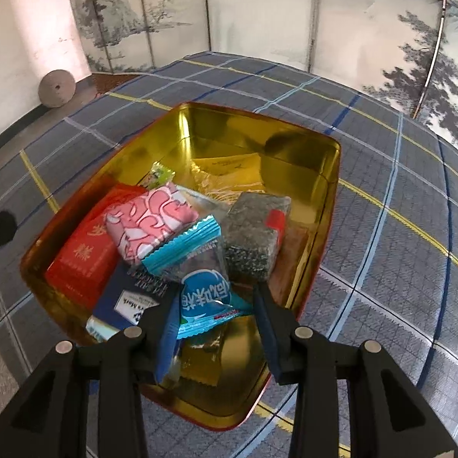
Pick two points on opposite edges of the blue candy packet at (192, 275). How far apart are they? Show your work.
Physical span ≈ 4.9 cm
Edge pixels: (177, 235), (213, 326)
Span in pixels = √((213 − 177)² + (326 − 235)²) = 98 px
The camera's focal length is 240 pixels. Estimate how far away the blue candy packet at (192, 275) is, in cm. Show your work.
Distance = focal length × physical span ÷ span in pixels = 240 × 4.9 ÷ 98 = 12.0 cm
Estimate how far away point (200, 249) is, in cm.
11.7
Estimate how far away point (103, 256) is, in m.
0.138
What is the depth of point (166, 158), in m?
0.246
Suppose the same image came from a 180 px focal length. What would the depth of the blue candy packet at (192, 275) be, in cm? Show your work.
Distance = focal length × physical span ÷ span in pixels = 180 × 4.9 ÷ 98 = 9.0 cm
